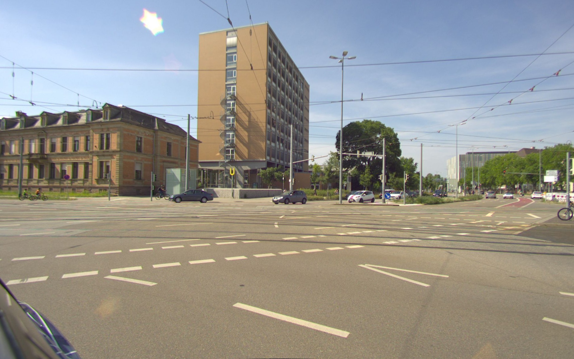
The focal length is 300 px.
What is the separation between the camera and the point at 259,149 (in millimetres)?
67338

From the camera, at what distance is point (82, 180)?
4720 centimetres

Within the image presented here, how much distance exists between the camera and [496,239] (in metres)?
9.38

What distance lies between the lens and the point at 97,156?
149 feet

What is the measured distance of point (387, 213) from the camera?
64.3 ft

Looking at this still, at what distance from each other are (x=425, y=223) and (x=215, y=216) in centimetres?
1067

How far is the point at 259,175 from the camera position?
6428cm

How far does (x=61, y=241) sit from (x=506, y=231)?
584 inches

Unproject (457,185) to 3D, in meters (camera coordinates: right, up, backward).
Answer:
(27.18, -1.07, -46.36)

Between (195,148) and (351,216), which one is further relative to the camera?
(195,148)

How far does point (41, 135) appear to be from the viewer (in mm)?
50595

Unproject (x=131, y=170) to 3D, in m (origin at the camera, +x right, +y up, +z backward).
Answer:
(-23.43, 1.20, -46.10)

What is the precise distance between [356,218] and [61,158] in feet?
172

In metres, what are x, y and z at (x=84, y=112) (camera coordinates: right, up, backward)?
(-34.09, 11.02, -51.44)

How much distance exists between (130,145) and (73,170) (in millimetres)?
11260

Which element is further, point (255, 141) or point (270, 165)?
point (270, 165)

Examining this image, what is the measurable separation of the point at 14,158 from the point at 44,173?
317 inches

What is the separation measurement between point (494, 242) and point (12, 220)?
18.9m

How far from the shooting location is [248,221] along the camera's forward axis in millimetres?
13511

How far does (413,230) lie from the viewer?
11299 mm

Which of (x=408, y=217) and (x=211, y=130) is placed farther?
(x=211, y=130)

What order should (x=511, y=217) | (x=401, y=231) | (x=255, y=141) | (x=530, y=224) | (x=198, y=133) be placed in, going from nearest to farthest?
1. (x=401, y=231)
2. (x=530, y=224)
3. (x=511, y=217)
4. (x=255, y=141)
5. (x=198, y=133)

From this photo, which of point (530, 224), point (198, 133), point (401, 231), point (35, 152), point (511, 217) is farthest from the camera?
point (198, 133)
